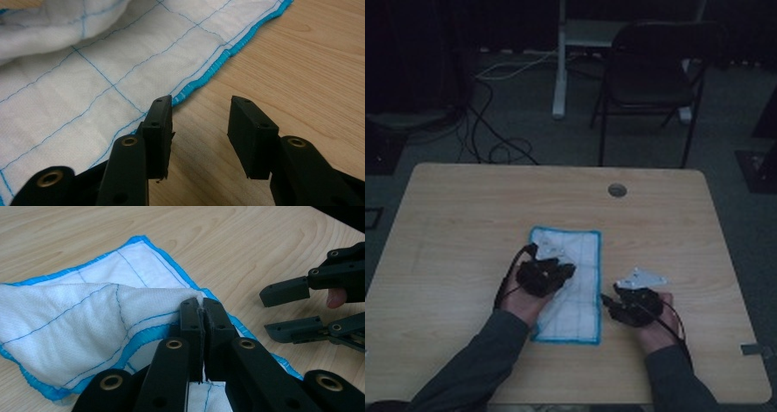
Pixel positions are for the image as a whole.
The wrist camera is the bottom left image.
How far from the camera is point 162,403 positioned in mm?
50

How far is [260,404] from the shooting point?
0.051 m

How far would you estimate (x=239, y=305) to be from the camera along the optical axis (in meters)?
0.197

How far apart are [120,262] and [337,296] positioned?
0.212 m

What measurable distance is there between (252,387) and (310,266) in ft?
0.834

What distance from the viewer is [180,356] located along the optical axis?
0.215 ft

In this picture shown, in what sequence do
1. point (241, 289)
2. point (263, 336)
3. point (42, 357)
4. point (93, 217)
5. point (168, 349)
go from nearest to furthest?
point (168, 349) < point (42, 357) < point (263, 336) < point (241, 289) < point (93, 217)

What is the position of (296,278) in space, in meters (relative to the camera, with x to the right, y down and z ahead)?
(0.108, -0.029, 0.180)

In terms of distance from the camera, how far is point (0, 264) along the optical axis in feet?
0.616

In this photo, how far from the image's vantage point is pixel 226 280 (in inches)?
8.47

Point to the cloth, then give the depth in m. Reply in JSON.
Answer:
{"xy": [85, 321], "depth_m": 0.135}

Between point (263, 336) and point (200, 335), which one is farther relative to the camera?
point (263, 336)

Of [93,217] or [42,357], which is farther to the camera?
[93,217]

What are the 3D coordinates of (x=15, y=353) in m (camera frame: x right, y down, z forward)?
(-0.102, 0.027, 0.114)

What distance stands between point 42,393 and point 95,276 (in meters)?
0.109

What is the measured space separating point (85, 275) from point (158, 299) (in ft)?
0.378

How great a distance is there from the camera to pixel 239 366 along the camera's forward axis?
6.5 cm

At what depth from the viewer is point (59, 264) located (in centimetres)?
19.6
